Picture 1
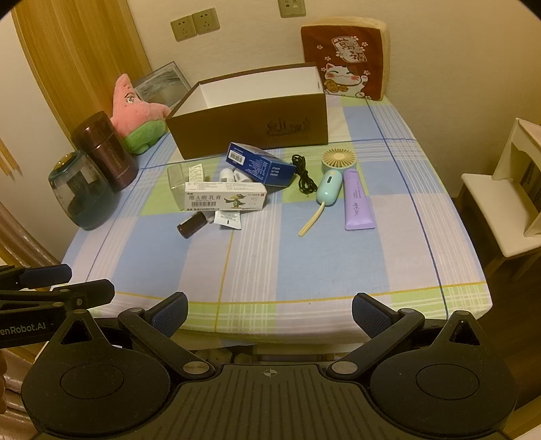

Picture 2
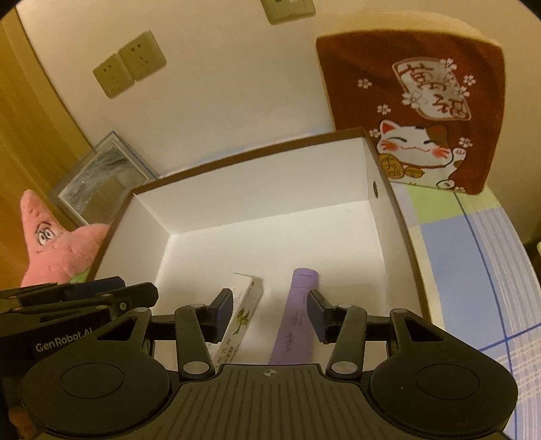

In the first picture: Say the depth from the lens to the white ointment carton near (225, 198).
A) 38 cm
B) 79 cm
A)
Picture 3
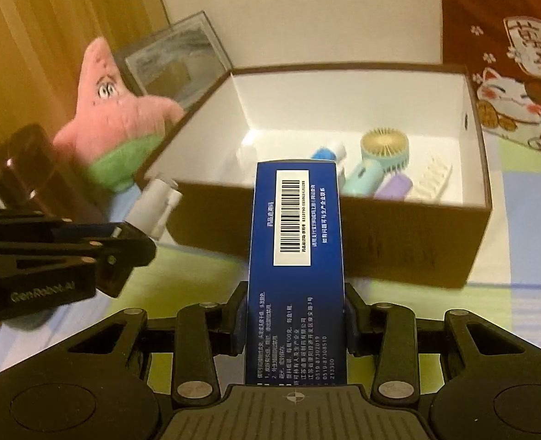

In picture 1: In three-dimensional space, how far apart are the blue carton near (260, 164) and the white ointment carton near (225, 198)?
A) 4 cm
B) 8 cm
B)
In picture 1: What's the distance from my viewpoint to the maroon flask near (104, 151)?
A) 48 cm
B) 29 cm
A)
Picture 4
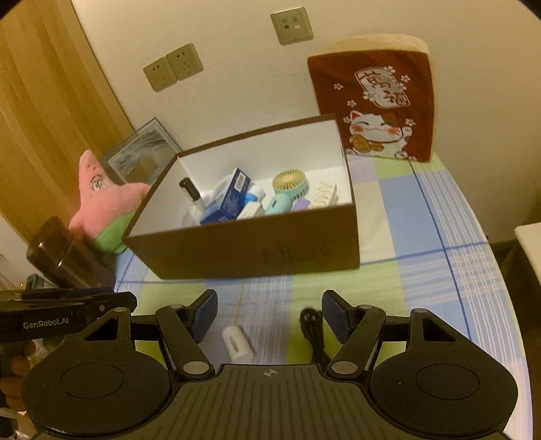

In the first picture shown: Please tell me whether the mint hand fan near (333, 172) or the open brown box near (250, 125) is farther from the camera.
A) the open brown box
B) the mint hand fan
A)
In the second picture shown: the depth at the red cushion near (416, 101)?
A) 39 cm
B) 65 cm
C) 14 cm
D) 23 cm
D)
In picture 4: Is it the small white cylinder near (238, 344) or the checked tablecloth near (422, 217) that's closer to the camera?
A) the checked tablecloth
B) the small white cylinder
B)
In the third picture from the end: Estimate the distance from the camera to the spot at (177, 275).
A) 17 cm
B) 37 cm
B)
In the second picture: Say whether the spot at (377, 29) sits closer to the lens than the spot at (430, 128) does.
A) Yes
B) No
A)
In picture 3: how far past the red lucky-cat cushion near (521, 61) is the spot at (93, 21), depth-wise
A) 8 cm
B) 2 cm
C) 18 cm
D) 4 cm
C)
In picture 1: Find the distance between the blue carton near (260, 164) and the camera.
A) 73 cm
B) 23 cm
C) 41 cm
C)
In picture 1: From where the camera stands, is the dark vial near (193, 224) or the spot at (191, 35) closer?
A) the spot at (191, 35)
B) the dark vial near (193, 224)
B)
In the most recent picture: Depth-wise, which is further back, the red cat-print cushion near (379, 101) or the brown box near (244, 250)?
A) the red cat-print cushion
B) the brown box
A)
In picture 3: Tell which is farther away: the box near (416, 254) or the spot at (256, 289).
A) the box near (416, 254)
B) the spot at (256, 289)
A)
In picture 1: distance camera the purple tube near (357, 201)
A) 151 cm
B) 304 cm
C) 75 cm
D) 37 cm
D)
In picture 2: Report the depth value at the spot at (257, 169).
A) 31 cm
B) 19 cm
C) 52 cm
A)
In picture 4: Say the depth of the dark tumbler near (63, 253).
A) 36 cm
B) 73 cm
A)
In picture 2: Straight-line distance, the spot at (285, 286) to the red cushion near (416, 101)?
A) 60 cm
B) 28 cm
B)
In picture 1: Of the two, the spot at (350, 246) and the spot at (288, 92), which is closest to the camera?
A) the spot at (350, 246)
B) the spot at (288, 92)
A)
